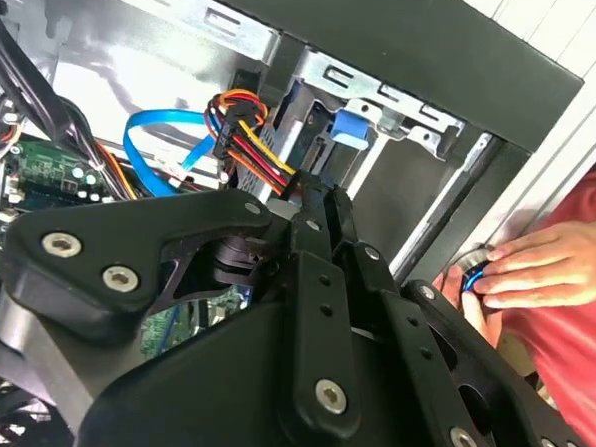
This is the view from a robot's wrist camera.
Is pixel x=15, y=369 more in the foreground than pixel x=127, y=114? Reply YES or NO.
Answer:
YES
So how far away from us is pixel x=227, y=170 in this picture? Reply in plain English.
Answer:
Depth: 26.6 centimetres.
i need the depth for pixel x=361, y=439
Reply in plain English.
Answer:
Estimated at 6.5 centimetres.
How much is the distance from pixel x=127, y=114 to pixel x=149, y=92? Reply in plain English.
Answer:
~2.5 centimetres
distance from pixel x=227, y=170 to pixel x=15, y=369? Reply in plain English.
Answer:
roughly 20.3 centimetres
